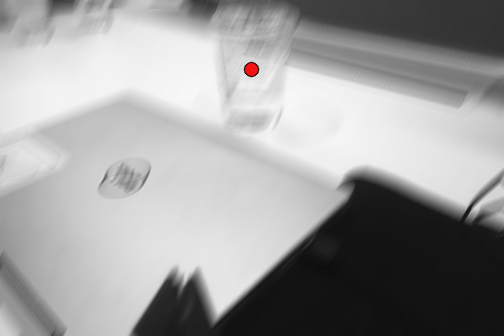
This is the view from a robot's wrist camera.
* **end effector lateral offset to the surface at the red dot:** Right 2.9 cm.
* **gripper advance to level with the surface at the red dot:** 35.2 cm.
